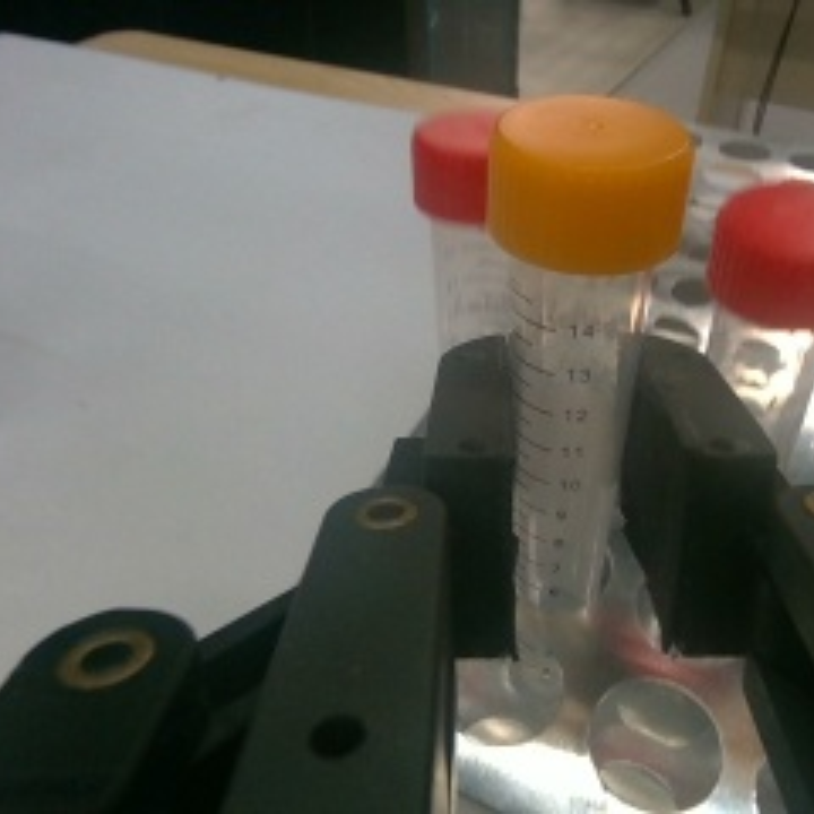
If a tool must reach the orange cap near column 591, row 157 from the side not facing the red cap near column 798, row 235, is that right or left, from the camera's view?
[A] right
[B] left

[B]

In 'from the camera, the red cap near column 798, row 235 is on the ___ of the orange cap near column 591, row 157', which option is correct, right or left?
[A] right
[B] left

[A]

